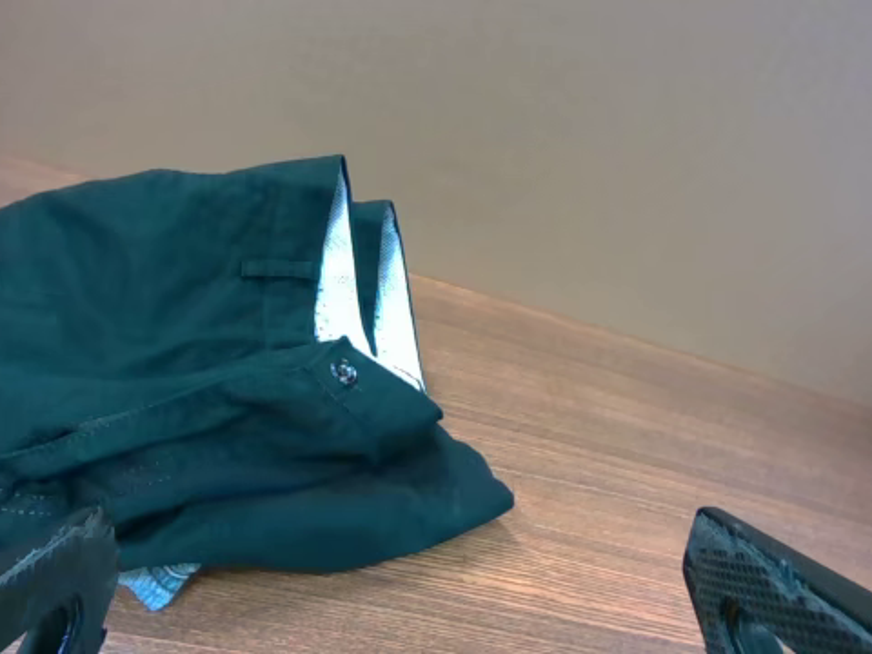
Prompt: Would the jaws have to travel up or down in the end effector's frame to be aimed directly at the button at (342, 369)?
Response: It's down in the gripper's frame.

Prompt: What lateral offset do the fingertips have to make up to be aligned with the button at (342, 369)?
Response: About 1.3in left.

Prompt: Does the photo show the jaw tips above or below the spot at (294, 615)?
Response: In the photo, the jaw tips are above the spot at (294, 615).

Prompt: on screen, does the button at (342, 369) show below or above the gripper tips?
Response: In the image, the button at (342, 369) is above the gripper tips.

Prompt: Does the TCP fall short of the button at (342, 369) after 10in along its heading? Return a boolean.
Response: false

